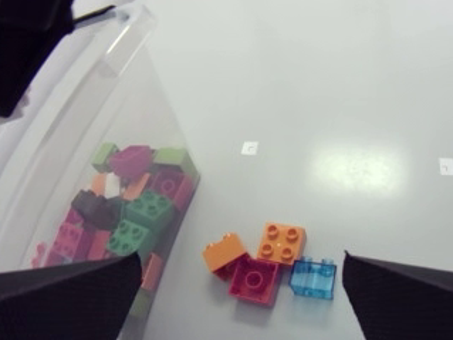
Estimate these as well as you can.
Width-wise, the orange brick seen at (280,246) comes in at 1.3 inches.
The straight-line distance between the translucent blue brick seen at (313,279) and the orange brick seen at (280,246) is 1.6 inches.
